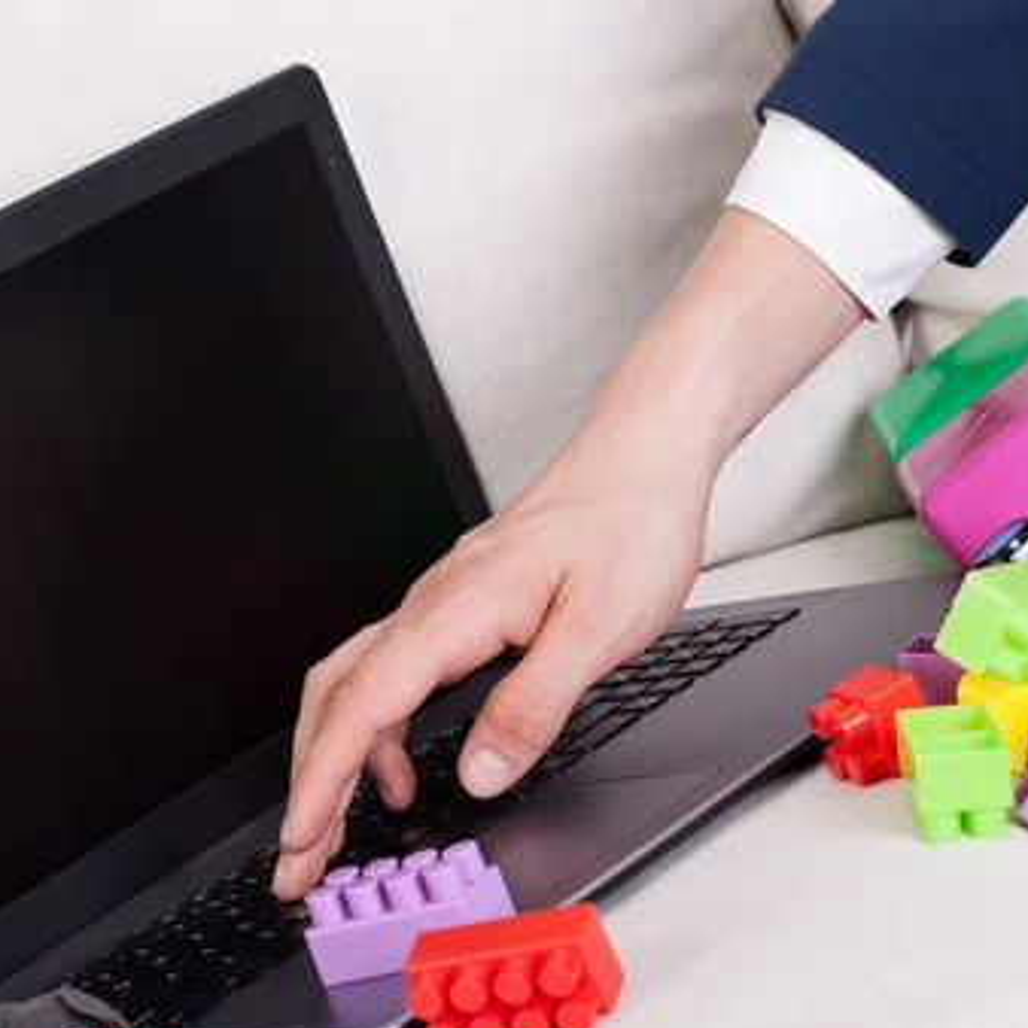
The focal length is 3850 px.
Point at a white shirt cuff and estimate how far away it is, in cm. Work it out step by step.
Location: (840, 214)
Opposite edges: (755, 147), (923, 275)
Apparent size = sqrt((923 - 755)**2 + (275 - 147)**2) = 211 px
True size ~ 8.4 cm
Distance = focal length * true size / apparent size = 3850 * 8.4 / 211 = 153.3 cm
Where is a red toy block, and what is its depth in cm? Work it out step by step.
Location: (512, 977)
Opposite edges: (409, 999), (615, 959)
Apparent size = sqrt((615 - 409)**2 + (999 - 959)**2) = 210 px
True size ~ 7.1 cm
Distance = focal length * true size / apparent size = 3850 * 7.1 / 210 = 130.2 cm
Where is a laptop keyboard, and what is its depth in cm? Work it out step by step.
Location: (439, 816)
Opposite edges: (104, 999), (792, 609)
Apparent size = sqrt((792 - 104)**2 + (999 - 609)**2) = 791 px
True size ~ 30.8 cm
Distance = focal length * true size / apparent size = 3850 * 30.8 / 791 = 149.9 cm
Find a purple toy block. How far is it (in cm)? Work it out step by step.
Location: (396, 907)
Opposite edges: (308, 944), (500, 871)
Apparent size = sqrt((500 - 308)**2 + (944 - 871)**2) = 205 px
True size ~ 7.3 cm
Distance = focal length * true size / apparent size = 3850 * 7.3 / 205 = 137.1 cm
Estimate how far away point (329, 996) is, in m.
1.376
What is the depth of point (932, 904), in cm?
131.8
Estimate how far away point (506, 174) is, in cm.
181.8
